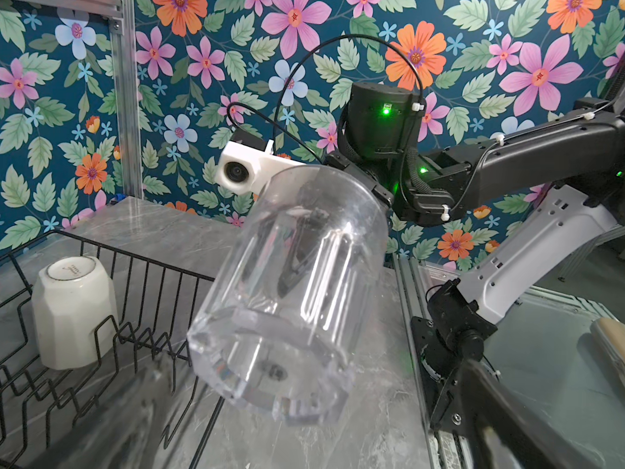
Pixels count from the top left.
Query: Can u tell how long the cream-white mug is
Use m. Roughly is fine.
Result: 0.13 meters
Query: So how far away from us is the cream-white mug in this picture? Use m. Roughly is fine.
Result: 0.33 meters
